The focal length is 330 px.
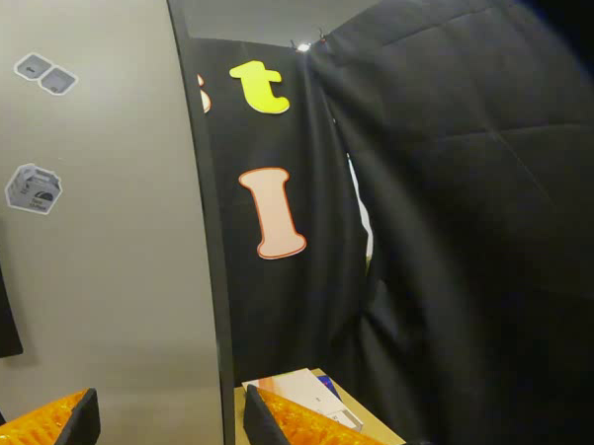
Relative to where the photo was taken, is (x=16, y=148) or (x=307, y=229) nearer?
(x=16, y=148)

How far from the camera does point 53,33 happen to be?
0.200 meters

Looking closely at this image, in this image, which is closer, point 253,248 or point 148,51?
point 148,51

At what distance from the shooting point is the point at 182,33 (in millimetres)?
303

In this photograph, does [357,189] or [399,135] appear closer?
[399,135]

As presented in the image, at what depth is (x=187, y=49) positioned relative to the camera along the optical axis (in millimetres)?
304

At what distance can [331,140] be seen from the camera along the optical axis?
1.110 meters

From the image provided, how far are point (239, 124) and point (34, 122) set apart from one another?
2.611 feet

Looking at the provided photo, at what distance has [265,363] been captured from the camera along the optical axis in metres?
0.894

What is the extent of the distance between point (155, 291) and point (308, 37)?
51.96 inches

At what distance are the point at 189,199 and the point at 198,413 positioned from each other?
0.981 ft

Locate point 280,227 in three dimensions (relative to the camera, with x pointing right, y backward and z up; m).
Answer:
(-0.052, -0.972, -0.017)

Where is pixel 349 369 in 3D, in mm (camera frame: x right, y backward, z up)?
(238, -1041, -583)

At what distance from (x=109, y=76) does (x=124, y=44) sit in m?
0.055

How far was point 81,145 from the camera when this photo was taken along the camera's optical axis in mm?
228

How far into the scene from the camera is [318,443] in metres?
0.087

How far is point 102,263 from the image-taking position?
0.240m

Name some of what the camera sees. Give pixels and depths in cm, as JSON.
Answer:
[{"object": "white box", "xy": [307, 391], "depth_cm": 60.5}]
